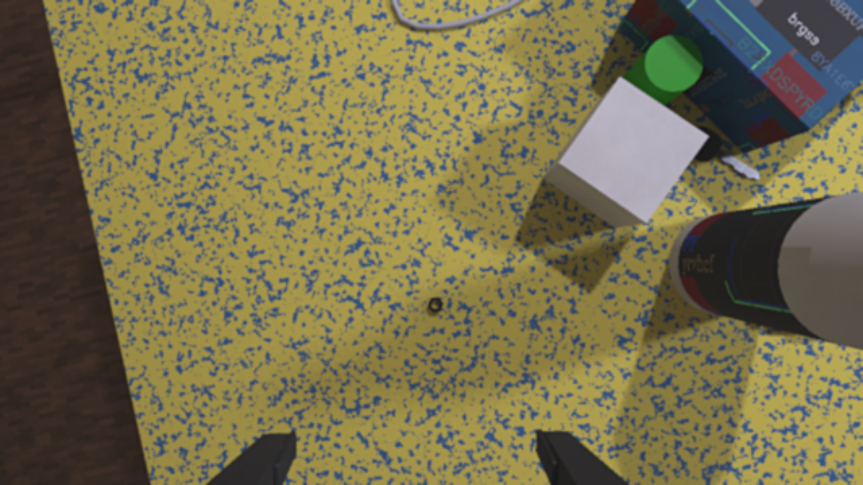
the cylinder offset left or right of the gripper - right 15 centimeters
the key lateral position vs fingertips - right 20 centimeters
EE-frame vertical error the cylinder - up 13 centimeters
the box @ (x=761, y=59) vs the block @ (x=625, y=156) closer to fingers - the block
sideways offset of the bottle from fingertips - right 16 centimeters
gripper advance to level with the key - 24 centimeters
